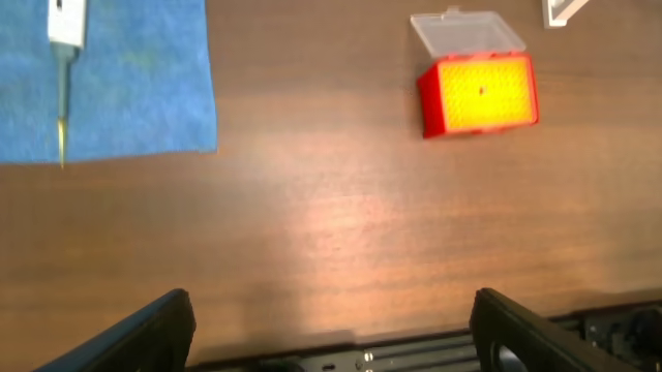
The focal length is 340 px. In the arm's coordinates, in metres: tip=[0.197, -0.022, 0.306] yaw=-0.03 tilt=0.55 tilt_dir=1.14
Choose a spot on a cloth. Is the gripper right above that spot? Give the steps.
Cloth: at (141, 101)
Where the gripper would land: (279, 225)
Error right in the picture ~ -0.163 m
Error up in the picture ~ 0.142 m
Picture right, in the arm's axes = (cos(yaw), sin(yaw)) = (cos(-0.03), sin(-0.03)) = (1.000, -0.030)
Picture up, in the arm's axes = (-sin(yaw), cos(yaw)) = (0.030, 1.000)
Move = error right * picture right + error up * picture up = -0.163 * (1.000, -0.030) + 0.142 * (0.030, 1.000) = (-0.159, 0.147) m
Goal = tip + move = (0.197, -0.022) + (-0.159, 0.147) = (0.038, 0.125) m
Distance to move = sqrt((-0.159)**2 + 0.147**2) = 0.217 m
Lined up (within 0.02 m)? 0.217 >= 0.02, so no
